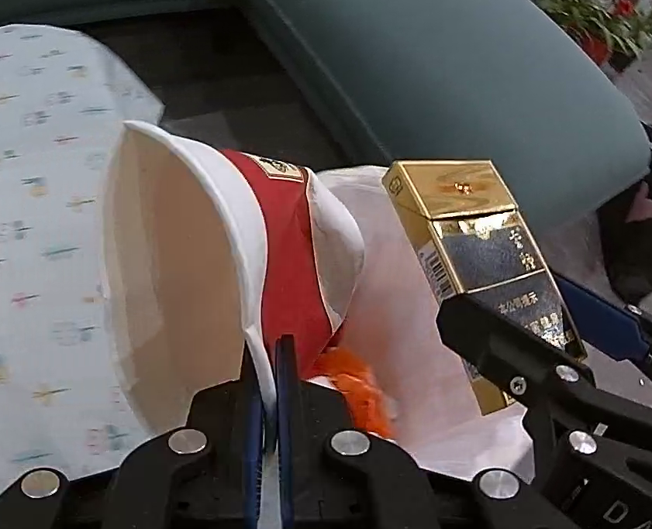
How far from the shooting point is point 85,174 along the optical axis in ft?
0.991

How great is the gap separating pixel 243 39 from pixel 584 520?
4.140 ft

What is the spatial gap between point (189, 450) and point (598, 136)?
892mm

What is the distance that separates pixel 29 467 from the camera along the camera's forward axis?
20.1 cm

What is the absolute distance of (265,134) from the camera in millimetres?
993

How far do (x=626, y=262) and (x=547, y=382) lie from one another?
4.315 feet

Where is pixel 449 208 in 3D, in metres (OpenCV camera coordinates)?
(0.042, -0.018, 0.158)

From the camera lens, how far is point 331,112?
758mm

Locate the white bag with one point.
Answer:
(415,310)

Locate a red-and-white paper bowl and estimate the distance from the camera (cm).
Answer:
(206, 263), 12.3 cm

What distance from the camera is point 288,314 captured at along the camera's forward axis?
131 millimetres

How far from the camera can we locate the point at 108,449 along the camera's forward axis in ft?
0.736

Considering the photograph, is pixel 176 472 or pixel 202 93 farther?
pixel 202 93

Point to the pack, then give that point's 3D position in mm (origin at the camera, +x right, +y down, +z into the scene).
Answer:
(485, 263), at (54, 0, 155)

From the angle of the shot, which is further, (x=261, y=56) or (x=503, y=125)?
(x=261, y=56)

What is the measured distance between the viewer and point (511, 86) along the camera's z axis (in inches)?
26.87

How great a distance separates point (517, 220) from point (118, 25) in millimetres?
1170

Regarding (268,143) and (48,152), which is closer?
(48,152)

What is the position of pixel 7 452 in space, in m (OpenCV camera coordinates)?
(-0.166, 0.106, 0.200)

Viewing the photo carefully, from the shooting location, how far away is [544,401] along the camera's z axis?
107 mm
